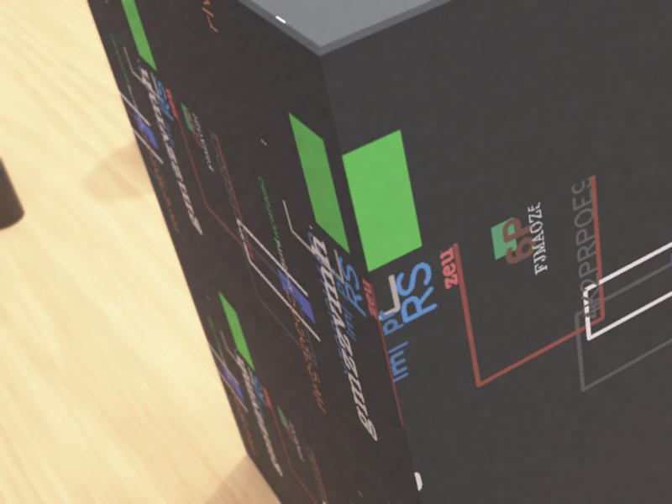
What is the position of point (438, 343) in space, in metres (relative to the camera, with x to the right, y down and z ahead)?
(0.017, 0.015, 0.183)

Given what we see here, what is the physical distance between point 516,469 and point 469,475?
0.44 inches

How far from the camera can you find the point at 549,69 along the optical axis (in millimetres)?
167

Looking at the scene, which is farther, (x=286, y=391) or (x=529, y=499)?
(x=286, y=391)

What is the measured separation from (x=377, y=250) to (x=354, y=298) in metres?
0.017

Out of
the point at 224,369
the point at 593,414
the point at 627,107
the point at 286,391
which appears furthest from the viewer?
the point at 224,369

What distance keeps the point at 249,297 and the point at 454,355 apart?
8.5 centimetres

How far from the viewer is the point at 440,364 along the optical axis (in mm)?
185

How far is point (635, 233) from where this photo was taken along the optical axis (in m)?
0.194

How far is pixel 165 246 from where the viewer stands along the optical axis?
500mm

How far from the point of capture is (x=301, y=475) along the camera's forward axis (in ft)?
0.985

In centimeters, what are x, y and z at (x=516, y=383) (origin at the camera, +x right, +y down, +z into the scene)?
(3.2, 2.4, 19.7)

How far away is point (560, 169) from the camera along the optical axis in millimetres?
178

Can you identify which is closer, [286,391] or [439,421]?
[439,421]

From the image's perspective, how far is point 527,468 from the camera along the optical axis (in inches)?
8.26

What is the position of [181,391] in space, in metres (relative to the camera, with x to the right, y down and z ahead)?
(-0.059, 0.053, 0.417)

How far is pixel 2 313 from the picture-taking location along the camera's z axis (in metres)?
0.482

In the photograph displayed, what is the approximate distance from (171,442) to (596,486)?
20.6 centimetres

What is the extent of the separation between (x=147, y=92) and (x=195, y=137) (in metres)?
0.033

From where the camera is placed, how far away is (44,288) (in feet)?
1.614

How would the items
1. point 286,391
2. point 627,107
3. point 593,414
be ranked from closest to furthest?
1. point 627,107
2. point 593,414
3. point 286,391

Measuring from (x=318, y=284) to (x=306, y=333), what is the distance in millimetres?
28

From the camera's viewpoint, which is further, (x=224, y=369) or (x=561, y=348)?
(x=224, y=369)
